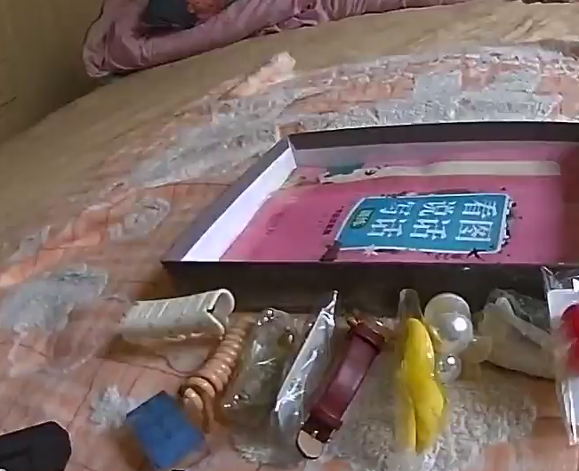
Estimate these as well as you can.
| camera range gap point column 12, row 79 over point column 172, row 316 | 203 centimeters. |
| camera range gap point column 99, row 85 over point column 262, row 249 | 136 centimeters. |
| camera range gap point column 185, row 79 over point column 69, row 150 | 29 centimeters. |
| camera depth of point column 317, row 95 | 78 centimeters. |
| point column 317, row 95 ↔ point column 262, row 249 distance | 42 centimeters. |
